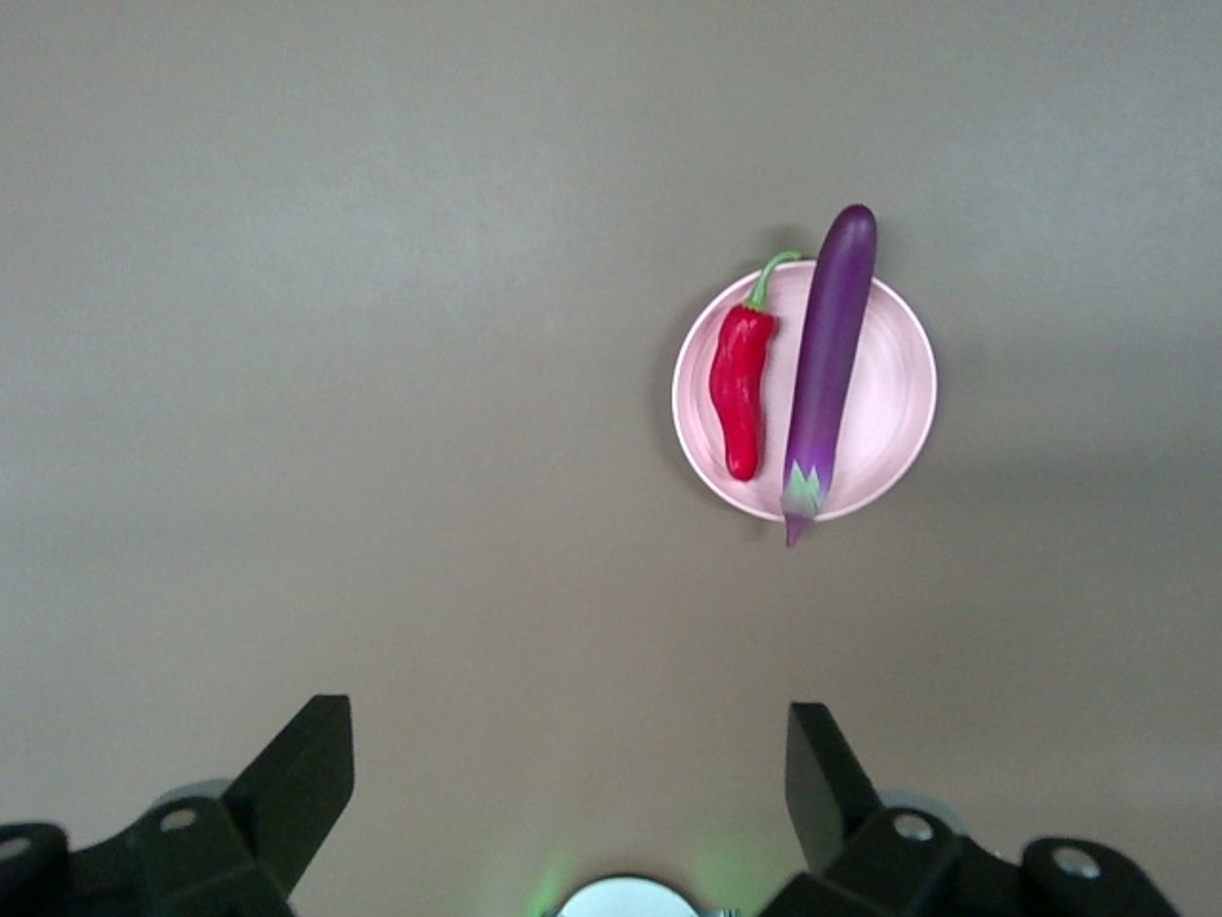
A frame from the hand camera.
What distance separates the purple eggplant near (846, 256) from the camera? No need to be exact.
approximately 50 centimeters
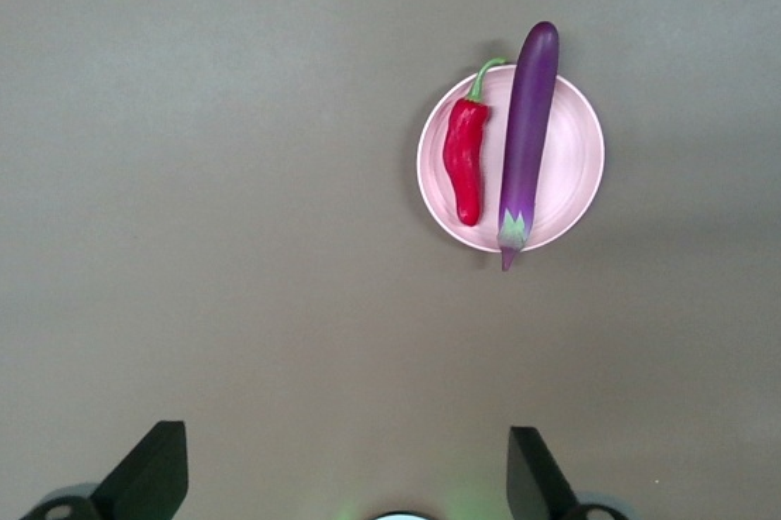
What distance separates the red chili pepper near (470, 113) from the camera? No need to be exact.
approximately 55 centimeters
